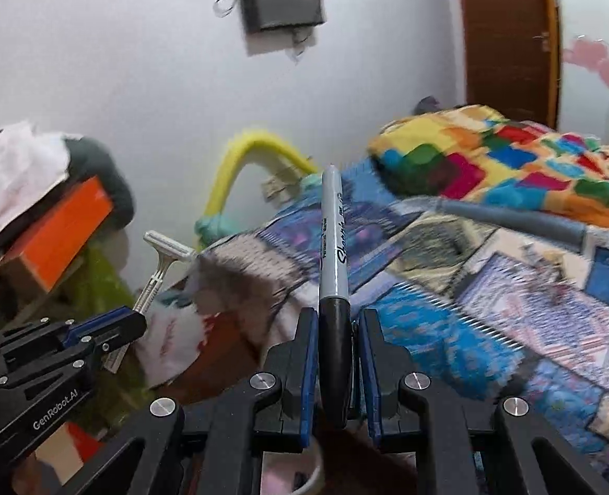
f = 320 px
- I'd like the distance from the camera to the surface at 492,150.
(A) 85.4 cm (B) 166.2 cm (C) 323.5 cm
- A
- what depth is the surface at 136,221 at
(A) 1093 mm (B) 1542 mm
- A
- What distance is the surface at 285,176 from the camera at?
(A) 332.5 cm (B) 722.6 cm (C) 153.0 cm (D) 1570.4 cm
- C
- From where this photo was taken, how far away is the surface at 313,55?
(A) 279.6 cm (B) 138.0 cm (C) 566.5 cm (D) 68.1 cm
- B
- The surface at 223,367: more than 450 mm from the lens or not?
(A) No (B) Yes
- B
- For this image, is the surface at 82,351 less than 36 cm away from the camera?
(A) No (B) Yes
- B
